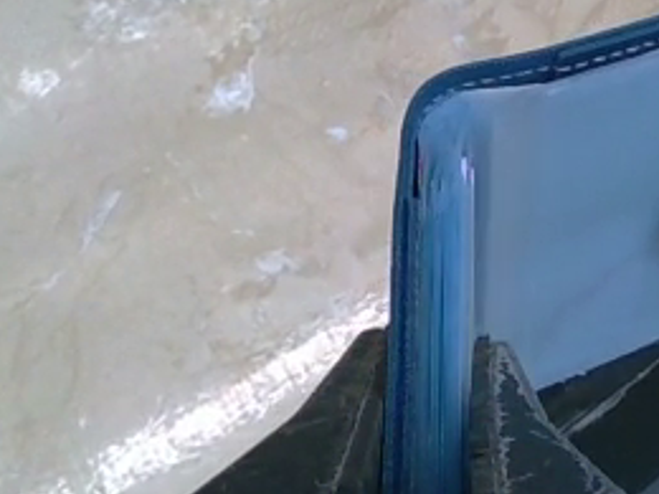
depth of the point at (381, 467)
Approximately 11.6 centimeters
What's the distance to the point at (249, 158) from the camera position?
Approximately 40.0 centimeters
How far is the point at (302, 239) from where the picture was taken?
Approximately 41.0 centimeters
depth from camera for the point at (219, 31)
Approximately 39.6 centimeters
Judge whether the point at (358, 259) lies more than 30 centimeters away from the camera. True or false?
True
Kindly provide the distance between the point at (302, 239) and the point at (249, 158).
Approximately 3.9 centimeters
